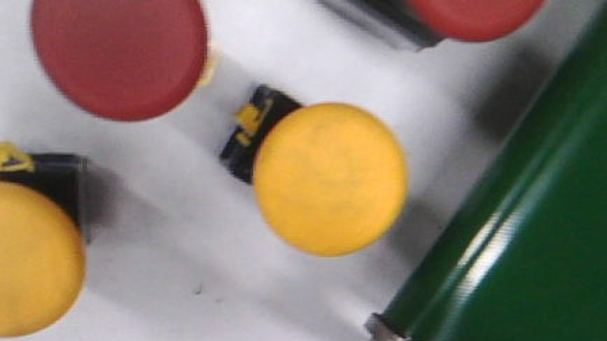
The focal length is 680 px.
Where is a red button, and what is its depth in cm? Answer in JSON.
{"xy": [119, 30], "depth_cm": 14.8}
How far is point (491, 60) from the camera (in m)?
0.238
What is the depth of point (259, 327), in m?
0.256
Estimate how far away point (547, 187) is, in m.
0.180
